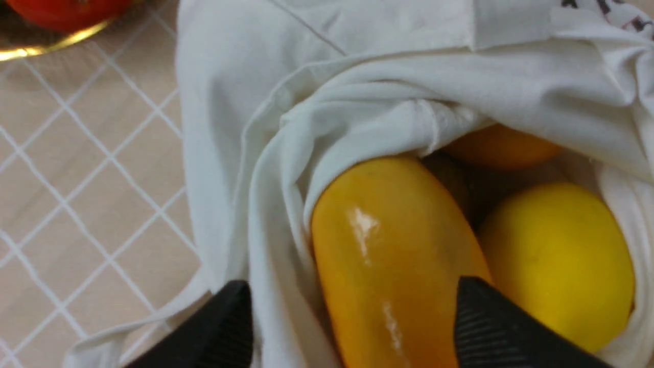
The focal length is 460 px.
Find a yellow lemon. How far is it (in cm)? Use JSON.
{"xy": [557, 260], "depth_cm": 18.2}
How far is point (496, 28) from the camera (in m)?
0.17
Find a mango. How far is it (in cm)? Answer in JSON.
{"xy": [389, 245], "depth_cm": 16.6}
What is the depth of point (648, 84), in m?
0.17
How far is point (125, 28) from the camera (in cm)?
26.2
